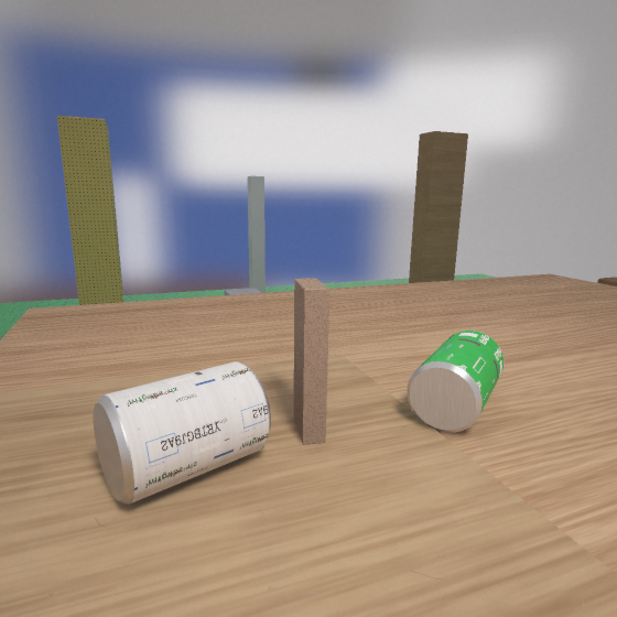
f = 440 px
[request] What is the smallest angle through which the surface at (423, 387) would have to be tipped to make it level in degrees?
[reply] about 90°
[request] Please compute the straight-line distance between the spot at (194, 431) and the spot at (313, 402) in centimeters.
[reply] about 11 cm
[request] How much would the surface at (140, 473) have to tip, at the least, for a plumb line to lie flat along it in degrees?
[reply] about 1°
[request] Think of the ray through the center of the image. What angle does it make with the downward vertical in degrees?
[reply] about 76°
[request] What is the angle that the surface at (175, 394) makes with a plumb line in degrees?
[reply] about 67°
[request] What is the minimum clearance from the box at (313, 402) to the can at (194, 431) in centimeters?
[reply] about 4 cm
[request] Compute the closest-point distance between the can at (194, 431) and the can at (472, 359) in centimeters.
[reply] about 14 cm
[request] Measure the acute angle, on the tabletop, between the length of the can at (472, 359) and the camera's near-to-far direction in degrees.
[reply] about 32°
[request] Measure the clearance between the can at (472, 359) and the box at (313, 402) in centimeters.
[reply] about 8 cm
